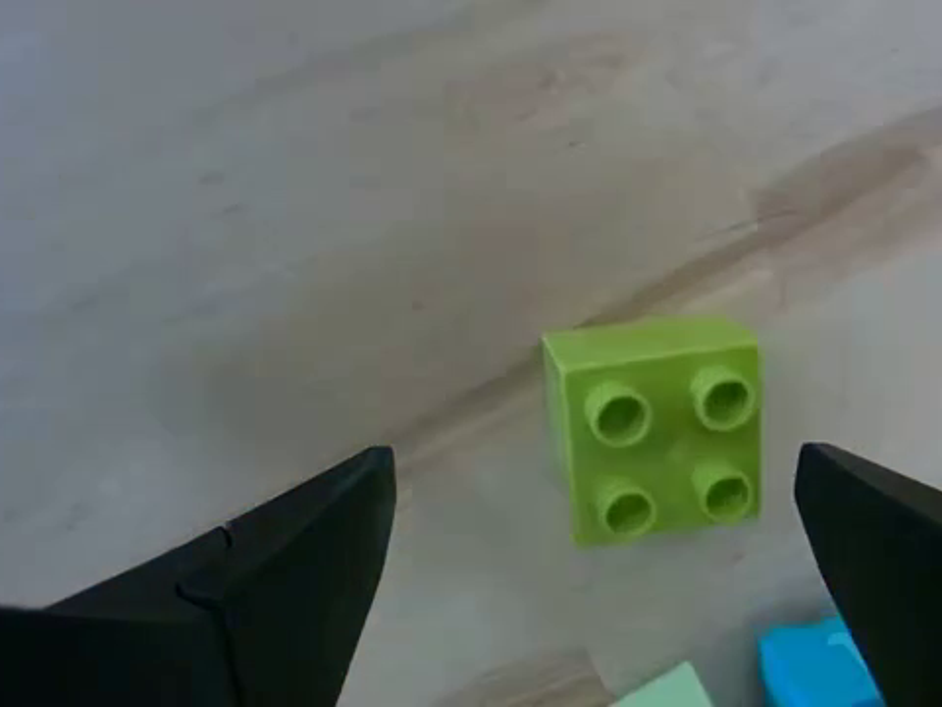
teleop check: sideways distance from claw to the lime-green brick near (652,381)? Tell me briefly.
It's 6 millimetres right.
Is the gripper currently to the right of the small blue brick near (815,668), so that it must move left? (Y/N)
N.
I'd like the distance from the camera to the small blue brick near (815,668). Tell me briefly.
125 millimetres.
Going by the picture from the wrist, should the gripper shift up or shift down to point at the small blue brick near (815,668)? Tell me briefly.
Go down.
